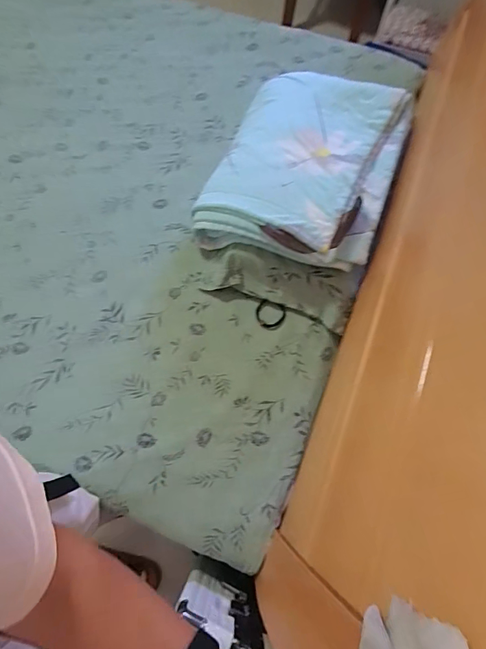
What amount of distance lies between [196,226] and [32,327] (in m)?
0.470

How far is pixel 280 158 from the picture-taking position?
2.893 ft

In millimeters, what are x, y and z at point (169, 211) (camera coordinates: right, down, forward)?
(-203, -310, 1063)

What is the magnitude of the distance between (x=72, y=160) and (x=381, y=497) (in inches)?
43.54

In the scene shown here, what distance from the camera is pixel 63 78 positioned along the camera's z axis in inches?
46.23

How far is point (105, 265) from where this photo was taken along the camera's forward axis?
987mm

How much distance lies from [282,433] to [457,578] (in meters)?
0.563

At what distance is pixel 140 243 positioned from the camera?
102.7 centimetres

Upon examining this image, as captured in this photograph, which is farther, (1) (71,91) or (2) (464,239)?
(1) (71,91)

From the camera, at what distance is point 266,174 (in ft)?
2.878

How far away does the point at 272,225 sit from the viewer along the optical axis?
2.695 ft

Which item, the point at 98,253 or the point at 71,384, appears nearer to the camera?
the point at 71,384

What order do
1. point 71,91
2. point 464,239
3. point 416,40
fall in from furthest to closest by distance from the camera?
point 416,40 → point 71,91 → point 464,239

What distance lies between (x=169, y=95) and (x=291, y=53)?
0.420 m

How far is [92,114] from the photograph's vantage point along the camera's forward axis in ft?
3.705

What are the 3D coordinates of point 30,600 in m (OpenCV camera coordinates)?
(-0.154, 0.200, 0.279)

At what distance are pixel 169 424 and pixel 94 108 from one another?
940 millimetres

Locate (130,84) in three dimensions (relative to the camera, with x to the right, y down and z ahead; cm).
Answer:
(-34.8, -74.3, 119.4)

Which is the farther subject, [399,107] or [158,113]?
[158,113]

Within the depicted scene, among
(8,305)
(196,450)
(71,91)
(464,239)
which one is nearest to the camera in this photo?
(464,239)

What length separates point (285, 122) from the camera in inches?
37.20

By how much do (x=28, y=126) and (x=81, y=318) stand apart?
23.66 inches

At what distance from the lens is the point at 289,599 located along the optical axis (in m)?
0.747
